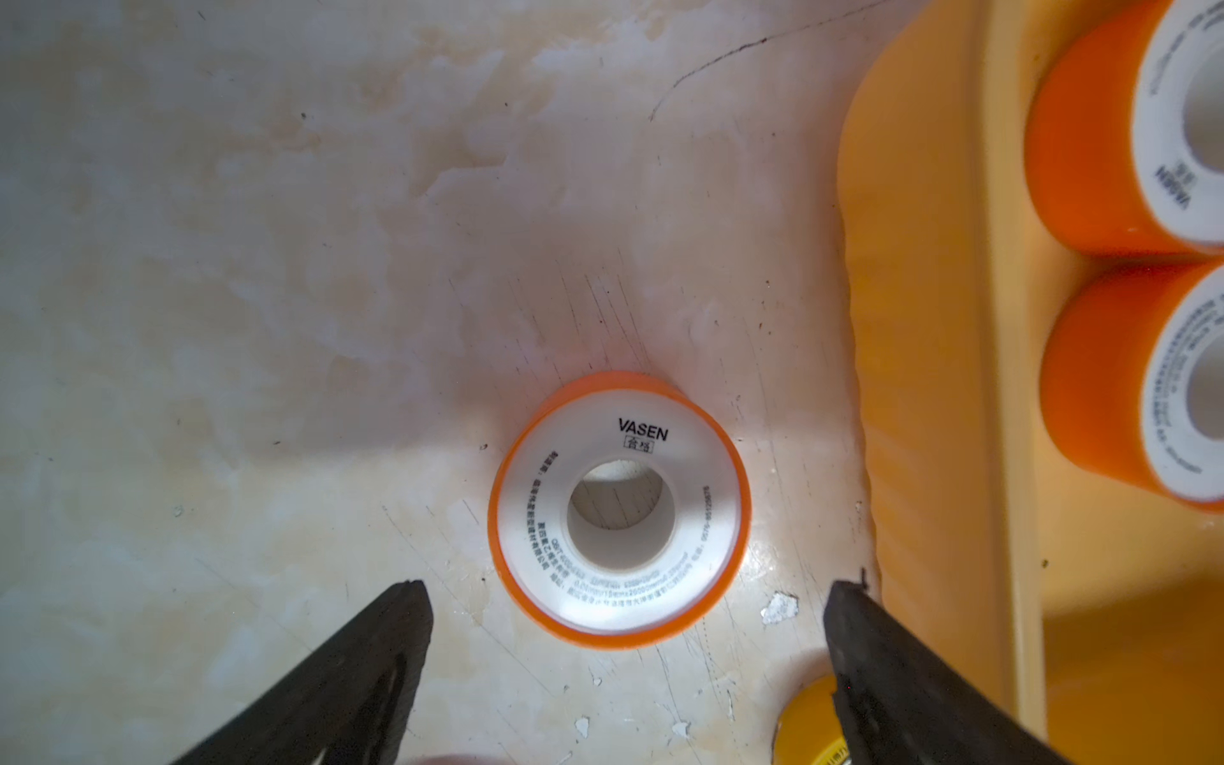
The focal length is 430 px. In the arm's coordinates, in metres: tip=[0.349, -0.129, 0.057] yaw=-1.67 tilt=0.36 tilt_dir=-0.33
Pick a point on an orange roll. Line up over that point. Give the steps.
Orange roll: at (618, 509)
Where the gripper would land: (605, 518)
Gap right in the picture ~ 0.005 m
Gap up in the picture ~ 0.002 m
Picture right, in the arm's axes = (cos(yaw), sin(yaw)) = (cos(-1.67), sin(-1.67)) = (-0.099, -0.995)
Picture up, in the arm's axes = (-sin(yaw), cos(yaw)) = (0.995, -0.099)
Move = gap right * picture right + gap up * picture up = 0.005 * (-0.099, -0.995) + 0.002 * (0.995, -0.099) = (0.001, -0.005) m
Target = tip + move = (0.349, -0.129) + (0.001, -0.005) = (0.350, -0.134) m
Length of the move = sqrt(0.001**2 + (-0.005)**2) = 0.005 m
Lined up before the move (within 0.02 m)? 0.005 < 0.02, so yes
